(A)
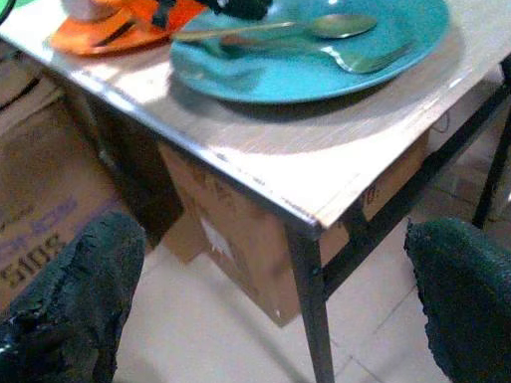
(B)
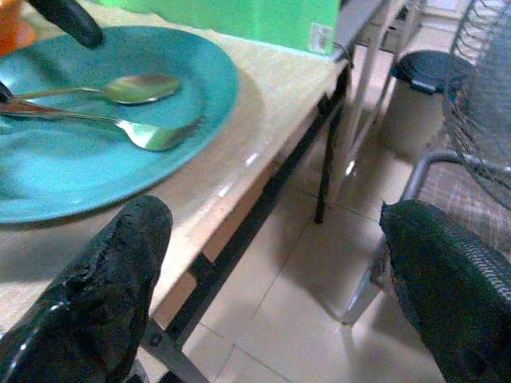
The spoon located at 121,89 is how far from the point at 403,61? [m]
0.888m.
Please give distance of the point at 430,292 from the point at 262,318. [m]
0.775m.
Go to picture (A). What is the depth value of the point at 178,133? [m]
0.318m.
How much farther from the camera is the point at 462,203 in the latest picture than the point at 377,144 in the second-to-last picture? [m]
0.252m.
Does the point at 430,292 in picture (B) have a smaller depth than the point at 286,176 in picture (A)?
Yep.
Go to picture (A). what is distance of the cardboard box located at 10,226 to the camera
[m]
0.798m.
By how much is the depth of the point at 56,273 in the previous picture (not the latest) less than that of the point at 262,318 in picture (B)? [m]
0.725m.
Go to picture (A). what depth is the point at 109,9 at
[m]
0.501m.
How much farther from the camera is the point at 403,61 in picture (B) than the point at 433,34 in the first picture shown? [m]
0.614m.
